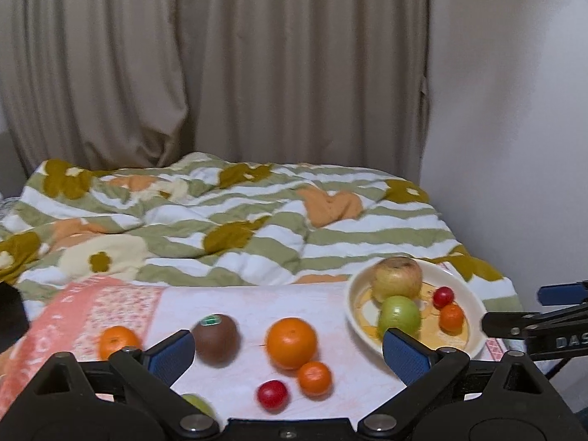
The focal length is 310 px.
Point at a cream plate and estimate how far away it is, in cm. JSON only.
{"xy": [471, 306], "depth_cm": 38.5}
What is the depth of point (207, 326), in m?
0.34
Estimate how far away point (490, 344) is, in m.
0.35
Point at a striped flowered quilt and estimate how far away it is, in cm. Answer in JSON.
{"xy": [248, 222], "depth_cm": 92.9}
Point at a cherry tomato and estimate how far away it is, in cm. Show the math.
Pixel: (273, 394)
Endpoints: (258, 405), (288, 389)
Apparent size = sqrt((288 - 258)**2 + (405 - 389)**2) = 34 px
Physical size ~ 3.3 cm
Distance = focal length * physical size / apparent size = 310 * 3.3 / 34 = 30.1 cm
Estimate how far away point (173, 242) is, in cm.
83.7
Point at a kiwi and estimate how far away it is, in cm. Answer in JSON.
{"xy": [217, 339], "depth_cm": 33.0}
